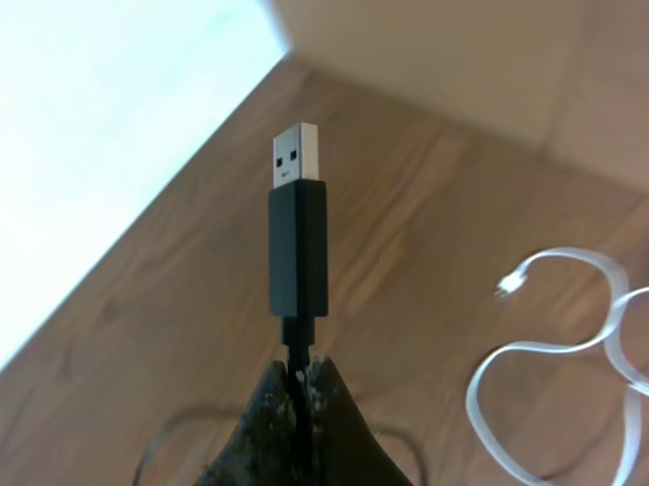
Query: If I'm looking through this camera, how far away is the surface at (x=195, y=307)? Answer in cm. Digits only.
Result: 53.4
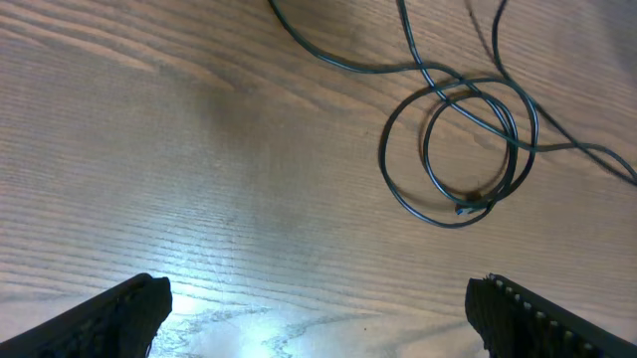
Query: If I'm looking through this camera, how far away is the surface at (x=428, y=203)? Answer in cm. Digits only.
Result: 32.2
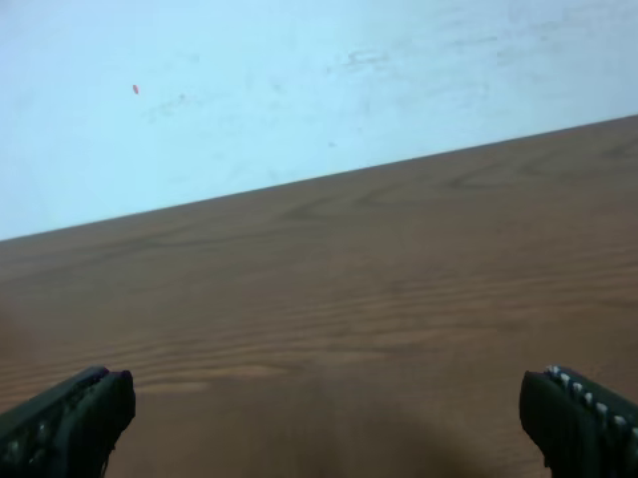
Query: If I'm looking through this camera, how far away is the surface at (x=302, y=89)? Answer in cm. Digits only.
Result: 56.0
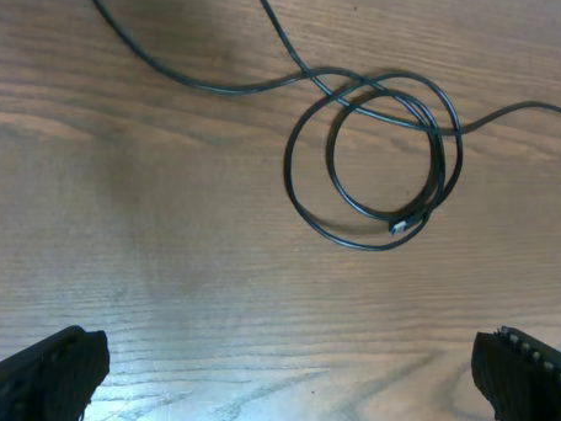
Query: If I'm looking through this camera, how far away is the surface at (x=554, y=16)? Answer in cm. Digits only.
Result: 43.2
